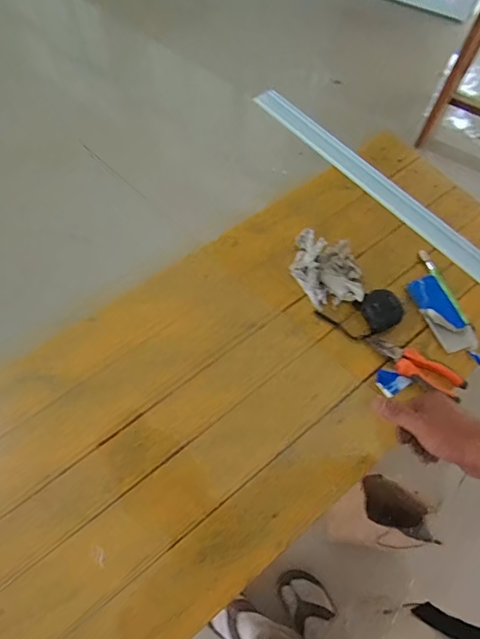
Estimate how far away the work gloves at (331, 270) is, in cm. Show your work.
Edges: (314, 230), (314, 308)
Real size ≈ 13.8 cm
Apparent size = 308 − 230 = 78 px
Focal length ≈ 450 px
Depth = focal length × real size / apparent size = 450 × 13.8 / 78 = 79.6 cm
